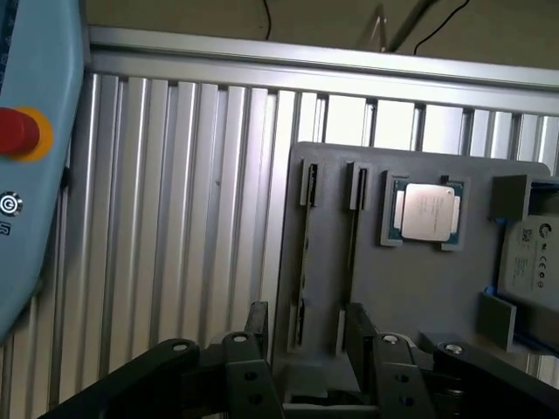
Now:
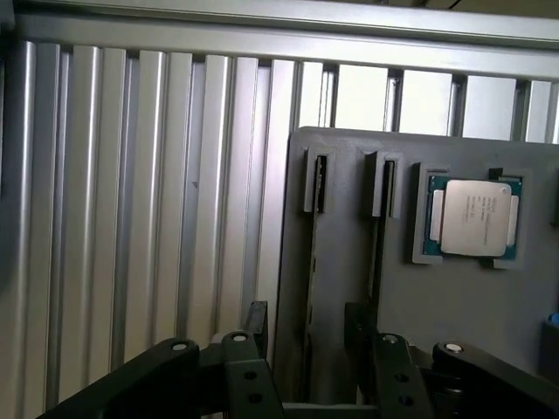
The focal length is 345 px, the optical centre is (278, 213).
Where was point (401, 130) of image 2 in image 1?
[375, 145]
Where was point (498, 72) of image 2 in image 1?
[449, 102]
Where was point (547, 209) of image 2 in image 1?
[483, 206]
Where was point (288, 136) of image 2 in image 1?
[289, 149]
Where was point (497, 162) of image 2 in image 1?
[446, 171]
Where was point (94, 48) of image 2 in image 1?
[144, 79]
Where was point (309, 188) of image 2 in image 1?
[304, 188]
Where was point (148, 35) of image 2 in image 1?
[184, 70]
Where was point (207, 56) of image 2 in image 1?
[229, 87]
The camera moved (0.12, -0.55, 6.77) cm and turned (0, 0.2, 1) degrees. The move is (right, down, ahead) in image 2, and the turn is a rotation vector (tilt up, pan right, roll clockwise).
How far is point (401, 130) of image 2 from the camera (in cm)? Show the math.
Match in image 1: (375, 145)
Lens distortion: small
Without the rotation = (375, 145) rotated by (0, -0.2, -1) degrees = (373, 143)
Shift in x = 373 - 401 = -28 px
Pixels from centre = 373 - 278 = 95 px
Depth = (focal length * move right - pixels from centre * move ahead) / shift = (345 * 0.12 - 95 * 6.77) / (-28) = (41.4 - 643.15) / (-28) = -601.75 / (-28) = 21.5 cm
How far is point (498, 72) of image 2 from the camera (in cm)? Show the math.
Match in image 1: (449, 102)
Lens distortion: small
Without the rotation = (449, 102) rotated by (0, -0.2, -1) degrees = (446, 99)
Shift in x = 446 - 498 = -52 px
Pixels from centre = 446 - 278 = 168 px
Depth = (focal length * move right - pixels from centre * move ahead) / shift = (345 * 0.12 - 168 * 6.77) / (-52) = (41.4 - 1137.36) / (-52) = -1095.96 / (-52) = 21.1 cm
